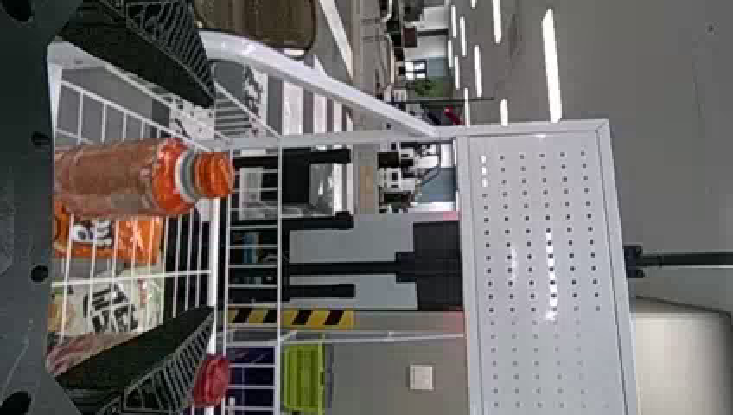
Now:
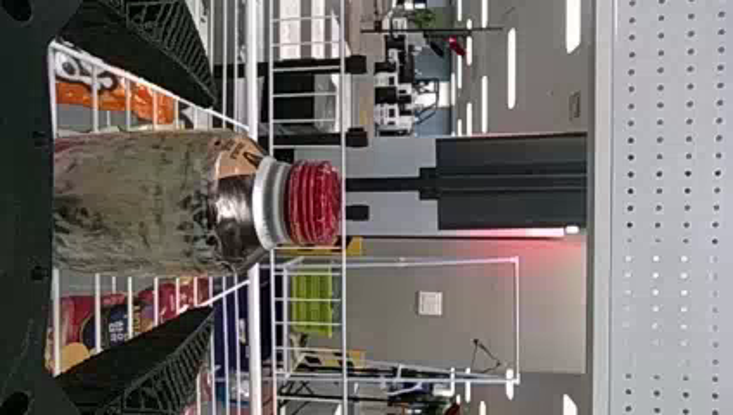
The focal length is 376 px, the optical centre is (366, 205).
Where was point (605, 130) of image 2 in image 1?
[470, 277]
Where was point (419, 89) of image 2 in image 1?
[421, 152]
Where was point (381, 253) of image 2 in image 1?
[372, 326]
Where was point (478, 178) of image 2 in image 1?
[448, 262]
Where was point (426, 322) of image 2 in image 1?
[418, 397]
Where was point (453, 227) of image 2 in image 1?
[431, 306]
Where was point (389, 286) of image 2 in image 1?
[381, 360]
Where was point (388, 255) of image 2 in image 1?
[379, 328]
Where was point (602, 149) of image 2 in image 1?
[468, 291]
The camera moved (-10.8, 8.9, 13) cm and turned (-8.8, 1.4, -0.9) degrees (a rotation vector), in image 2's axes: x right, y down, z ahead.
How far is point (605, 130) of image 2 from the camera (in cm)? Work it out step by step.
Same point in image 1: (470, 277)
Lens distortion: small
Without the rotation = (470, 277) rotated by (8.8, -1.4, 0.9) degrees = (458, 220)
Parallax in x = 458 - 605 = -147 px
Pixels from centre = 458 - 366 = 92 px
Depth = (focal length * move right - pixels from centre * move ahead) / parallax = (376 * (-10.8) - 92 * 13) / (-147) = (-4060.8 - 1196) / (-147) = -5256.8 / (-147) = 35.8 cm
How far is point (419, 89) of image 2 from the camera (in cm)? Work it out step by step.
Same point in image 1: (421, 152)
Lens distortion: small
Without the rotation = (421, 152) rotated by (8.8, -1.4, 0.9) degrees = (415, 92)
Parallax in x = 415 - 419 = -4 px, too small to triangulate
Estimated depth: about 894.4 cm
